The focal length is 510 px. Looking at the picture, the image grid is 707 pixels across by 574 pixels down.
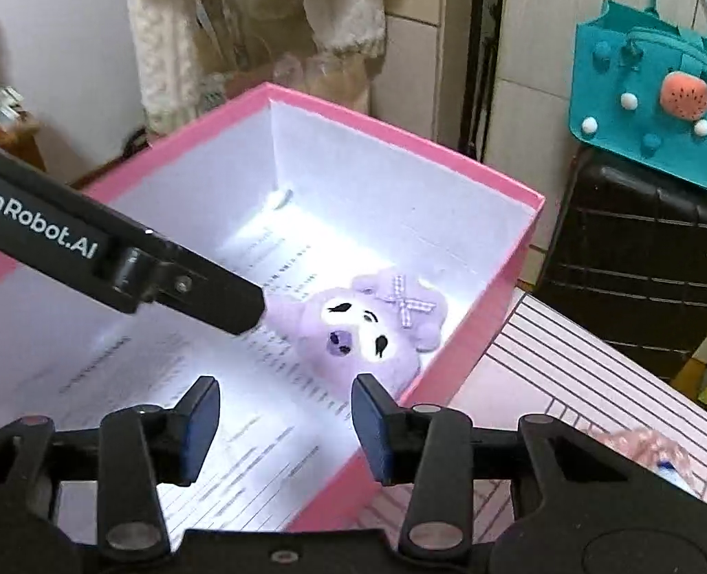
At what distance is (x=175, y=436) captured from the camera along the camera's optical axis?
0.322ft

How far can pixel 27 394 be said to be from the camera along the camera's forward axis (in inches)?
10.72

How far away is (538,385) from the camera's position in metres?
0.312

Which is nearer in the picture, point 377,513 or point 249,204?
point 377,513

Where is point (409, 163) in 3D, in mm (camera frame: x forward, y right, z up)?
(304, 35, 74)

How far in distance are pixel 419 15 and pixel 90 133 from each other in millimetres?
986

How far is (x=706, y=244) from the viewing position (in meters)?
0.670

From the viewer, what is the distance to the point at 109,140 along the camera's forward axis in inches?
54.72

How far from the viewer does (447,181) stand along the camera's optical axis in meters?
0.295

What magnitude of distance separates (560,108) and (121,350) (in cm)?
89.5

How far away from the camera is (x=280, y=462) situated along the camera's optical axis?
10.71 inches

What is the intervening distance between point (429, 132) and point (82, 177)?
101.9 centimetres

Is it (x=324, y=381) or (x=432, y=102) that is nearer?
(x=324, y=381)

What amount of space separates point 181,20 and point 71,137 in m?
0.731

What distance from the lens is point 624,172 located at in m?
0.704

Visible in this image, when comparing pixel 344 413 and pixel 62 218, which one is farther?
pixel 344 413

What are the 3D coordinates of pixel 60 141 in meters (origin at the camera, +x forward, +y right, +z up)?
(1.256, -0.831, 0.419)

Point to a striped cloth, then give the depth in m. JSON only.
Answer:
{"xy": [553, 367], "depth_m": 0.321}
